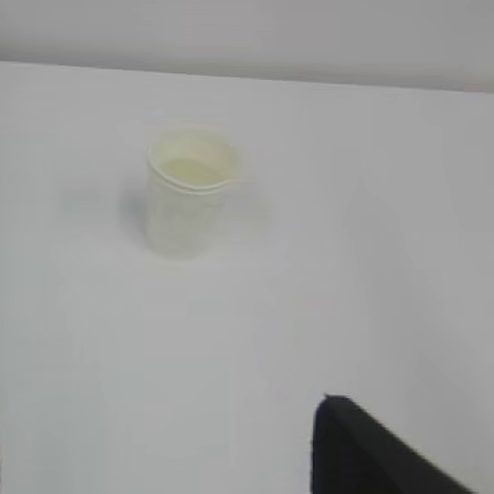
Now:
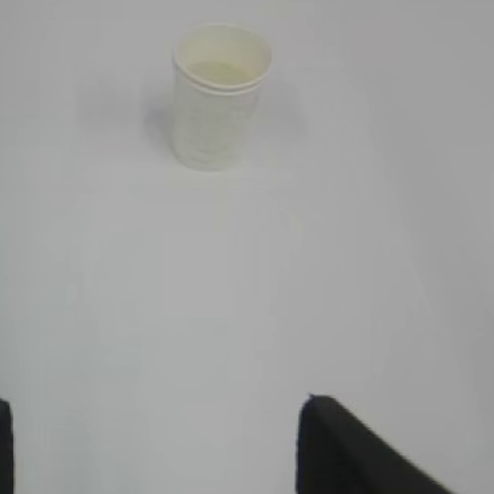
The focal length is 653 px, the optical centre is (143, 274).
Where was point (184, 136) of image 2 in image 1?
[158, 228]
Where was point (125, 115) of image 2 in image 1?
[102, 204]
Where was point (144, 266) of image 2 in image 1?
[117, 357]
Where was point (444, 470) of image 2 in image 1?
out of view
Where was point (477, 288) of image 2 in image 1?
[438, 381]
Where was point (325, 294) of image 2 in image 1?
[293, 387]
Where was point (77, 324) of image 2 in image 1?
[50, 417]
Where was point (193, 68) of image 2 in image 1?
[167, 166]
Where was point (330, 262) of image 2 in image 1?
[298, 354]
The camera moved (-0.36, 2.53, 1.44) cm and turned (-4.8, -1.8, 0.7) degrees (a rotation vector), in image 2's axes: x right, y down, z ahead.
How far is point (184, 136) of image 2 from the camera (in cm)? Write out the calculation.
Match in image 1: (158, 228)
Lens distortion: small
Corrected for the turn = (158, 228) rotated by (4.8, 1.8, -0.7) degrees = (178, 172)
Parallax in y = 172 − 136 = 36 px
Pixels from centre = 172 − 274 = -102 px
Depth = (focal length × move down − pixels from centre × move ahead) / parallax = (653 × 2.53 − (-102) × 1.44) / 36 = (1652.09 − (-146.88)) / 36 = 1798.97 / 36 = 50.0 cm
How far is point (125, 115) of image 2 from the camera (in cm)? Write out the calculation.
Match in image 1: (102, 204)
Lens distortion: small
Corrected for the turn = (102, 204) rotated by (4.8, 1.8, -0.7) degrees = (121, 149)
Parallax in y = 149 − 115 = 34 px
Pixels from centre = 149 − 274 = -125 px
Depth = (focal length × move down − pixels from centre × move ahead) / parallax = (653 × 2.53 − (-125) × 1.44) / 34 = (1652.09 − (-180)) / 34 = 1832.09 / 34 = 53.9 cm
